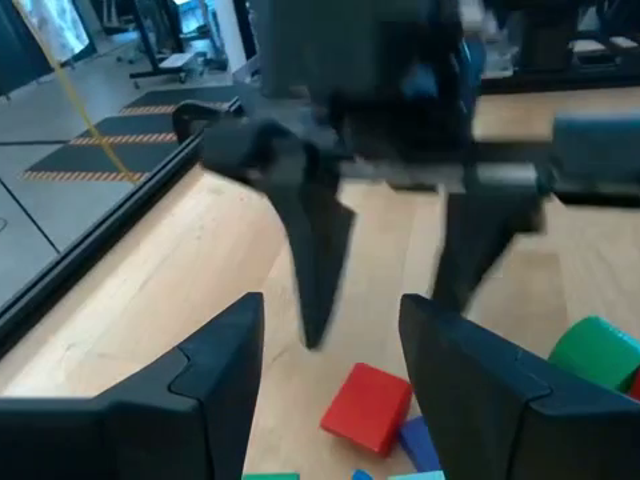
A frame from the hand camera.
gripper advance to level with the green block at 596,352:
0.074 m.
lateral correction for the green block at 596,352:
Right.
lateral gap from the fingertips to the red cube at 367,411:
0.023 m right.
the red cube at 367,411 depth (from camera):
0.194 m.
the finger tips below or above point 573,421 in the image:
Above.
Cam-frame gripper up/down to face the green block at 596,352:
Down.
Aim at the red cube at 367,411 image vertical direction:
Down.
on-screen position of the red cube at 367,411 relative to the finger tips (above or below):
Below.
